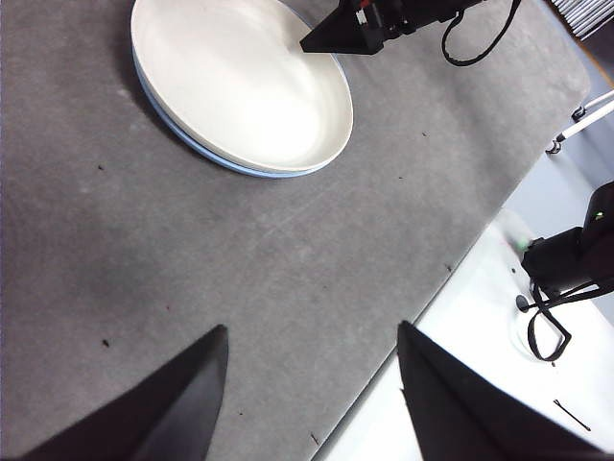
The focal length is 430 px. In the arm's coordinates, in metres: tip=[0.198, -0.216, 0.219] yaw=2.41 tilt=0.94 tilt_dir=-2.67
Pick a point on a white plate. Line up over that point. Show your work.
White plate: pixel (241, 81)
Where the gripper would land: (182, 410)
Gap right in the image ≈ 0.010 m
Gap up in the image ≈ 0.275 m
Image right, in the arm's axes = (cos(yaw), sin(yaw)) = (cos(2.41), sin(2.41)) = (-0.744, 0.668)
Image up, in the arm's axes = (-sin(yaw), cos(yaw)) = (-0.668, -0.744)
Move = gap right * image right + gap up * image up = 0.010 * (-0.744, 0.668) + 0.275 * (-0.668, -0.744) = (-0.191, -0.198) m
Target = tip + move = (0.198, -0.216) + (-0.191, -0.198) = (0.007, -0.414) m
Length of the move = sqrt((-0.191)^2 + (-0.198)^2) = 0.275 m
Lined up before moving (within 0.02 m)? 0.275 >= 0.02, so no
